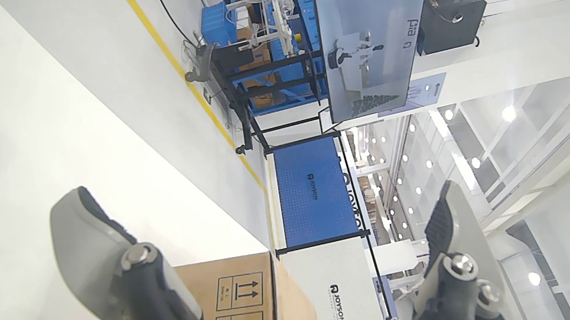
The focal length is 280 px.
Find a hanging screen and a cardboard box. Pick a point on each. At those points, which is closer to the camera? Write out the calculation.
Hanging screen: pixel (371, 40), depth ≈ 233.7 cm
Cardboard box: pixel (241, 296), depth ≈ 27.9 cm
Depths: 27.9 < 233.7
Closer: cardboard box
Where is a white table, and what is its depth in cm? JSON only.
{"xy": [36, 123], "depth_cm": 23.0}
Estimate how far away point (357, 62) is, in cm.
250.2
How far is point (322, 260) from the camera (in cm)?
320.6
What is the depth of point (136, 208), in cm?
33.9
